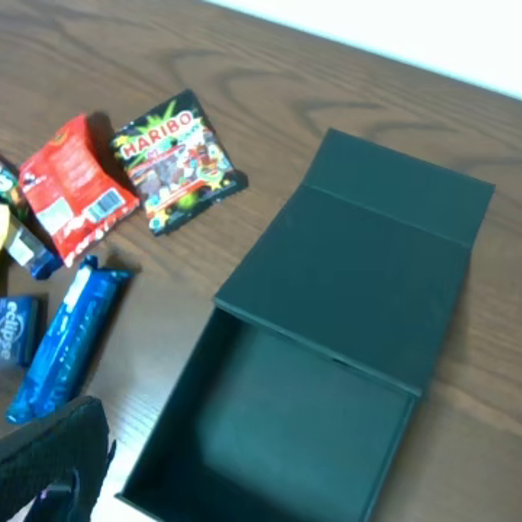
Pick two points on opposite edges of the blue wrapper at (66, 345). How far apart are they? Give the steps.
Actual size: about 4.6 cm
Opposite edges: (45, 335), (88, 356)
Size in pixels = sqrt((88 - 45)^2 + (356 - 335)^2) = 48 px
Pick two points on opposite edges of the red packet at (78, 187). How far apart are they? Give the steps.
Actual size: about 9.3 cm
Opposite edges: (36, 214), (104, 172)
Size in pixels = sqrt((104 - 36)^2 + (214 - 172)^2) = 80 px
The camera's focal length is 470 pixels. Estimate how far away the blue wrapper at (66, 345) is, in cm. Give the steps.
Depth = focal length * actual size / size in pixels = 470 * 4.6 / 48 = 45.0 cm
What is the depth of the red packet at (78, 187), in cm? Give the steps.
Depth = focal length * actual size / size in pixels = 470 * 9.3 / 80 = 54.6 cm
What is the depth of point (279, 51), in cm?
59.5
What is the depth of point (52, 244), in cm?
54.6
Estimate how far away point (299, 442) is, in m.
0.46
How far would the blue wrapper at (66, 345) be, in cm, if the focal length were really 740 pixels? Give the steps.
Depth = focal length * actual size / size in pixels = 740 * 4.6 / 48 = 70.9 cm
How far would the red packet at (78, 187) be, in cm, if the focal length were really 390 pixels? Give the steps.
Depth = focal length * actual size / size in pixels = 390 * 9.3 / 80 = 45.3 cm
